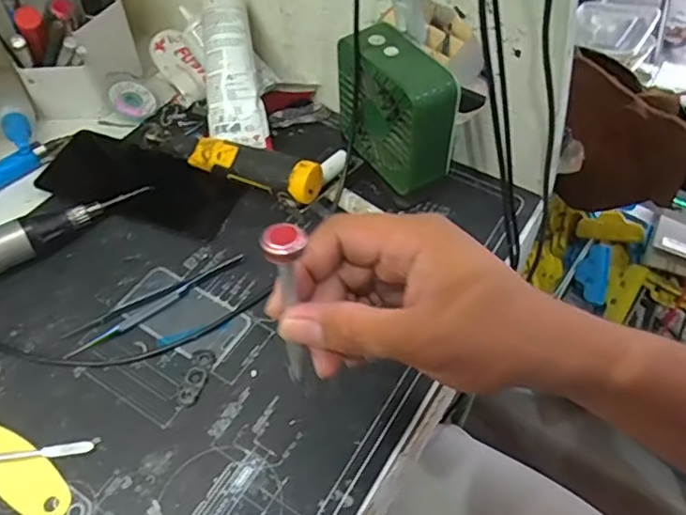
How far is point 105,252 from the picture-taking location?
0.440 m

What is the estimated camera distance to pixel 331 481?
13.42 inches

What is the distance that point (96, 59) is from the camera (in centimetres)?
50.7

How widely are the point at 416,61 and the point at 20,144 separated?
1.089 ft

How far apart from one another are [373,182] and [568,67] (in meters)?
0.168

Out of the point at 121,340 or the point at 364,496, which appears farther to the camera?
the point at 121,340

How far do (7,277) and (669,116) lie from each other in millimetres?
720

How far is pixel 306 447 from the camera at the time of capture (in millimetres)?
354

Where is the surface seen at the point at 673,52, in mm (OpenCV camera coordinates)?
(1067, -662, 1900)

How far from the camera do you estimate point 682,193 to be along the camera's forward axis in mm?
699

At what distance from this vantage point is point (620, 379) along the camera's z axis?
0.277 metres

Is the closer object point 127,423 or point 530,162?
point 127,423

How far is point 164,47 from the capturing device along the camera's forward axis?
0.552 m

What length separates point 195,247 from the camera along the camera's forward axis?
447mm

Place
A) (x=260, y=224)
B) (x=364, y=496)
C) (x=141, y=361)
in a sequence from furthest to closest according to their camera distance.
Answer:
1. (x=260, y=224)
2. (x=141, y=361)
3. (x=364, y=496)

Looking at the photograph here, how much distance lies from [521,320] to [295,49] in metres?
0.349

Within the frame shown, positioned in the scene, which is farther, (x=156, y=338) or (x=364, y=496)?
(x=156, y=338)

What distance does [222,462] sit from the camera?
34.7 centimetres

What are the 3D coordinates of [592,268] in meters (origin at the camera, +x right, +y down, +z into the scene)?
(0.393, 0.017, 0.927)

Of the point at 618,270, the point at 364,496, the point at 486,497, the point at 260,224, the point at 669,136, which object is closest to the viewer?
the point at 364,496

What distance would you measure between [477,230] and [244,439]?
0.243 metres

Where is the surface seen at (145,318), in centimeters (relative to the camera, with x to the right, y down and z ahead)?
(-13.7, 4.2, 40.8)

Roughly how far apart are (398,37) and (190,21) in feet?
0.684
